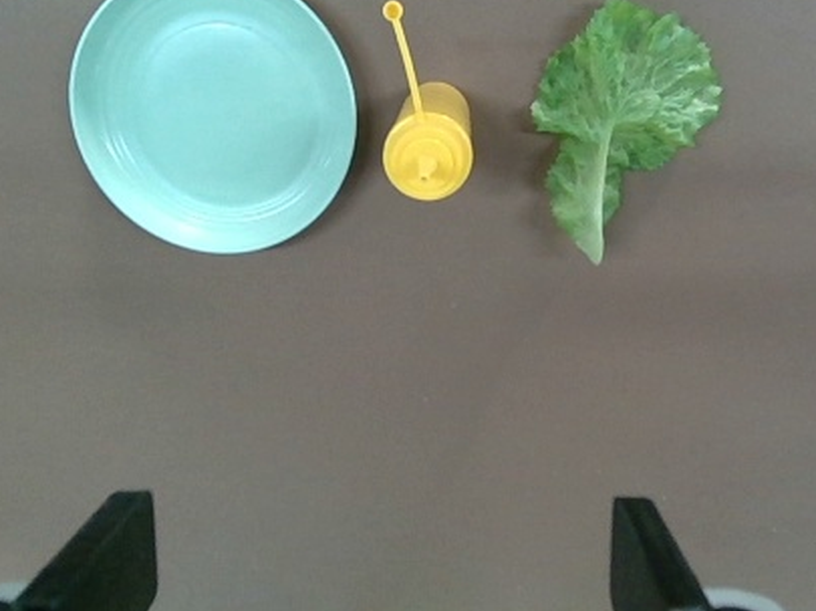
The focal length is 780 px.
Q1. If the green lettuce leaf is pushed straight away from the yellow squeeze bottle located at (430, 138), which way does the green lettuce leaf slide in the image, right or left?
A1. right

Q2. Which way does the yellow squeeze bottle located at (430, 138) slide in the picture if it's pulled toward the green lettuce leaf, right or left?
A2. right

